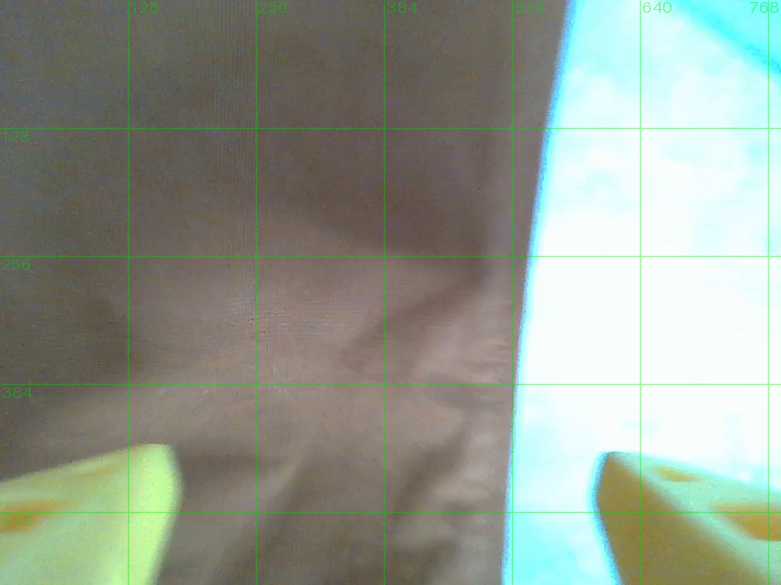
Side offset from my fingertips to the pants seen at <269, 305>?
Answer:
left by 3.6 cm
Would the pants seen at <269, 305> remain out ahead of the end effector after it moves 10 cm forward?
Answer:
no
